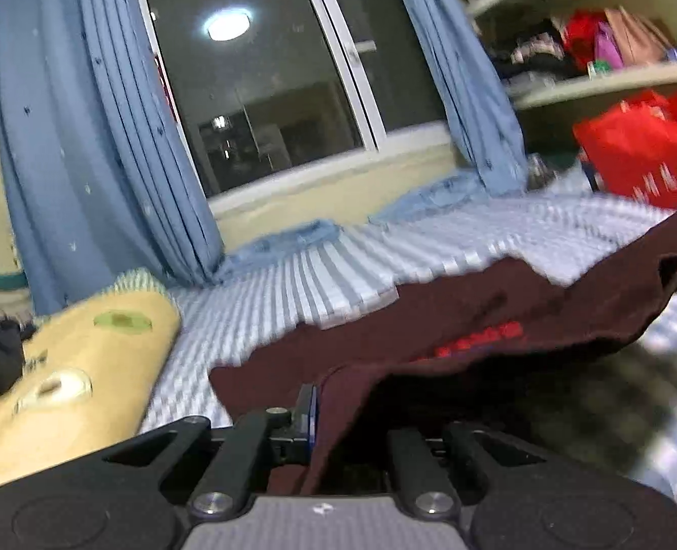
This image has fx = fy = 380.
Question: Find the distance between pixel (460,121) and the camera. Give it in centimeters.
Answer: 151 centimeters

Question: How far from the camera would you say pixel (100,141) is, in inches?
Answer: 49 inches

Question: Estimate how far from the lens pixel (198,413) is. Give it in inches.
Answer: 20 inches

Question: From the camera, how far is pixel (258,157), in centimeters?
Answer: 165 centimeters

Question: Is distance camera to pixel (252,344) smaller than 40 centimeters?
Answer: No

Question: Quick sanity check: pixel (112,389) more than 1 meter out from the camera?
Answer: No

